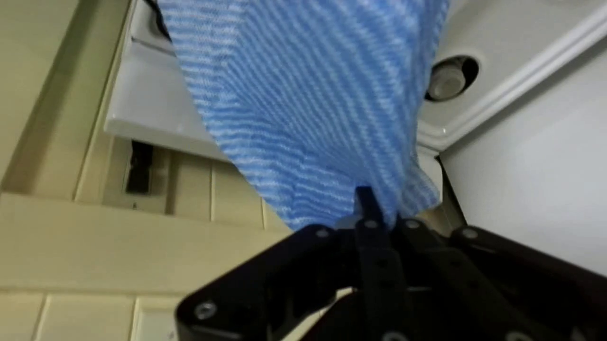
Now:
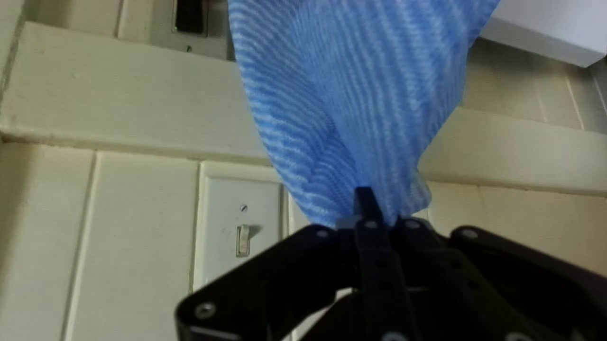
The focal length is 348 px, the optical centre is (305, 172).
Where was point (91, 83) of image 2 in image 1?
[51, 240]
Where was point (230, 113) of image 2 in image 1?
[164, 256]
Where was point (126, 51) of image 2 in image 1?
[83, 212]
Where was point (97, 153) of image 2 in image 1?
[47, 296]
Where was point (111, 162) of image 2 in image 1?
[60, 306]
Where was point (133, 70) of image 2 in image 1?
[87, 227]
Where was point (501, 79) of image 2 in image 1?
hidden
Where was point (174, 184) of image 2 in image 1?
[112, 321]
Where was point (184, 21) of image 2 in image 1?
[134, 183]
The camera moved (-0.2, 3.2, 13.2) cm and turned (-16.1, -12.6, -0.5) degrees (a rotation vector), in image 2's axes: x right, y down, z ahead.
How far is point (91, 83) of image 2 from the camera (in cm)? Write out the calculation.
In image 1: (51, 240)
Lens distortion: small
Corrected for the turn = (51, 240) rotated by (16.1, 12.6, 0.5) degrees = (156, 137)
Shift in x = 156 - 91 = 65 px
Pixels from centre = 156 - 305 = -149 px
Depth = (focal length · move right - pixels from centre · move ahead) / shift = (348 · (-0.2) - (-149) · 13.2) / 65 = (-69.6 - (-1966.8)) / 65 = 1897.2 / 65 = 29.2 cm
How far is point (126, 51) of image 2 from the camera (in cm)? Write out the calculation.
In image 1: (83, 212)
Lens distortion: small
Corrected for the turn = (83, 212) rotated by (16.1, 12.6, 0.5) degrees = (178, 113)
Shift in y = 113 - 51 = 62 px
Pixels from centre = 113 - 172 = -59 px
Depth = (focal length · move down - pixels from centre · move ahead) / shift = (348 · 3.2 - (-59) · 13.2) / 62 = (1113.6 - (-778.8)) / 62 = 1892.4 / 62 = 30.5 cm
